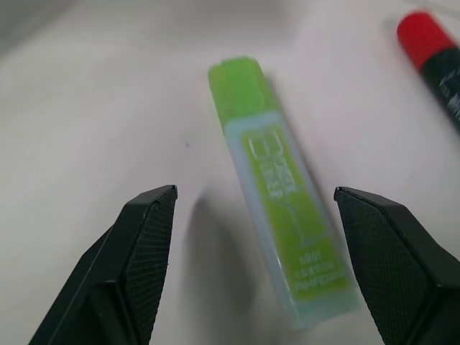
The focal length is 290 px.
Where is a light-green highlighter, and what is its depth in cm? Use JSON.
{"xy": [276, 186], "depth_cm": 10.5}
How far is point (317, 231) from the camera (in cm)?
9.7
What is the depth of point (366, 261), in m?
0.080
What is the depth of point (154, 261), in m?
0.075
